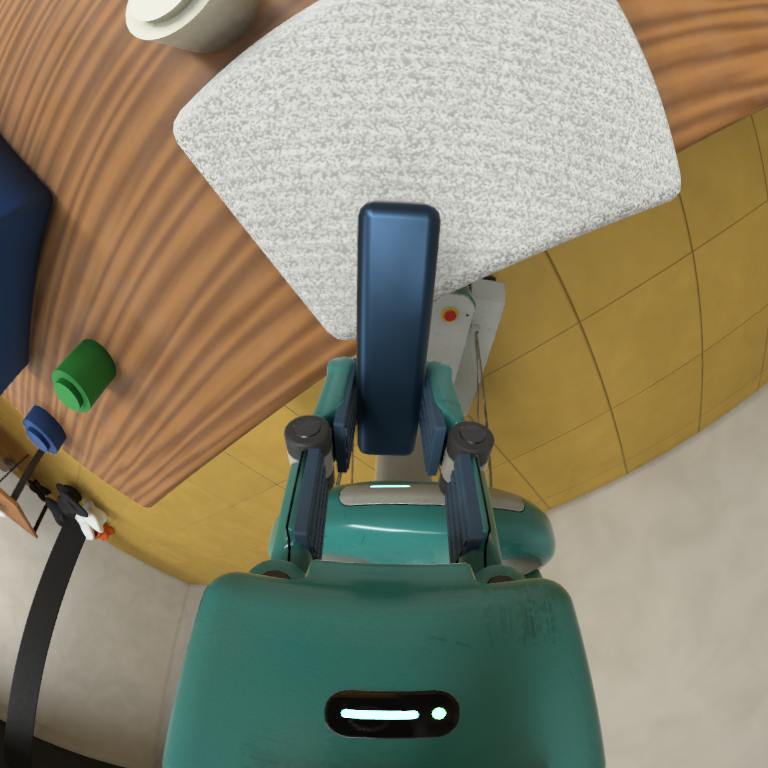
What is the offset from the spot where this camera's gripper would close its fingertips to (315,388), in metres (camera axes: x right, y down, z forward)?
(-0.284, 0.011, 1.220)

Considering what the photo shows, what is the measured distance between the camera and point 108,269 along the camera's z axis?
215 millimetres

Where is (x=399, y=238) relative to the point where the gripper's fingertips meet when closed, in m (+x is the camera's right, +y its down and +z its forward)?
(0.003, -0.052, -0.042)

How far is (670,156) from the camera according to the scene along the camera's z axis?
116 mm

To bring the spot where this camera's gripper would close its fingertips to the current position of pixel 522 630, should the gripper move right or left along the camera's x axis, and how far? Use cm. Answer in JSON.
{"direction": "right", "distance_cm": 2.1}

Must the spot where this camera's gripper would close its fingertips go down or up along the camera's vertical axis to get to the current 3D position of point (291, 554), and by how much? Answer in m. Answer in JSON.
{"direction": "down", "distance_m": 0.034}

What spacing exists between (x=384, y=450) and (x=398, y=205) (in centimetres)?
9.7

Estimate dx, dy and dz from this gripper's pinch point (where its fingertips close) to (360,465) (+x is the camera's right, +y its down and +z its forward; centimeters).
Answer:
(-12.4, 41.6, 156.4)

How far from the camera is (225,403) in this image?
317mm

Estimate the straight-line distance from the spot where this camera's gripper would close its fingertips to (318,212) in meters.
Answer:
0.11

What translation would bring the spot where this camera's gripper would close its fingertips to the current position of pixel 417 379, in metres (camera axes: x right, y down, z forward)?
(0.010, -0.009, -0.014)

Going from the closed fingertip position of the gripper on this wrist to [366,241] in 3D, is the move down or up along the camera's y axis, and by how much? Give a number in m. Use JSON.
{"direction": "up", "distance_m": 0.051}

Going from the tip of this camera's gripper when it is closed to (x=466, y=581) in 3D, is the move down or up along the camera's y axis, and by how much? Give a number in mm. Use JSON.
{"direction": "down", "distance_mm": 29}

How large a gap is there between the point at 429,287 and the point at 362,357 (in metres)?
0.03

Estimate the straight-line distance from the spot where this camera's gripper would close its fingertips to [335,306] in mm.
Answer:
94

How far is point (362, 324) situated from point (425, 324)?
0.02 meters

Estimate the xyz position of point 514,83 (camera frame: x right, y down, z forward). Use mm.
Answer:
(66, -151, 110)

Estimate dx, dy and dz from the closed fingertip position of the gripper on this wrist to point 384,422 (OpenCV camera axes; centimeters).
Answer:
(-0.2, 0.8, -0.3)

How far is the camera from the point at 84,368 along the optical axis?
0.24 meters

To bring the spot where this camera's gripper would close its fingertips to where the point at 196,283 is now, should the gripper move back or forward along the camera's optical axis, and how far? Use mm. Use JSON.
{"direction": "forward", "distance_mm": 93}
